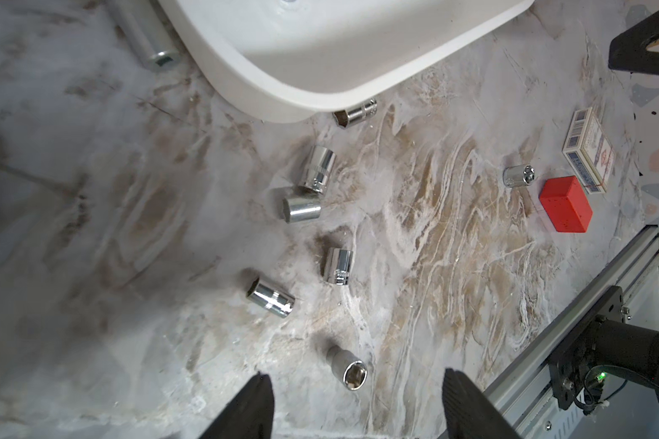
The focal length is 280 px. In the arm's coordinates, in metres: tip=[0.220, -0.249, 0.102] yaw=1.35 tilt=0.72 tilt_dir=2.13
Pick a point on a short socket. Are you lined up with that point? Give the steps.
Short socket: at (264, 294)
Spot straight below the gripper: (279, 318)
Gap right in the image ≈ -0.013 m
Gap up in the image ≈ 0.018 m
Image right, in the arm's axes = (cos(yaw), sin(yaw)) = (cos(1.35), sin(1.35)) = (0.219, 0.976)
Image up, in the arm's axes = (-sin(yaw), cos(yaw)) = (-0.976, 0.219)
Move = gap right × image right + gap up × image up = -0.013 × (0.219, 0.976) + 0.018 × (-0.976, 0.219) = (-0.020, -0.009) m
Target = tip + move = (0.220, -0.249) + (-0.020, -0.009) = (0.200, -0.258) m
Distance to move = √((-0.020)² + (-0.009)²) = 0.022 m
Lined up (within 0.02 m)? 0.022 ≥ 0.02, so no
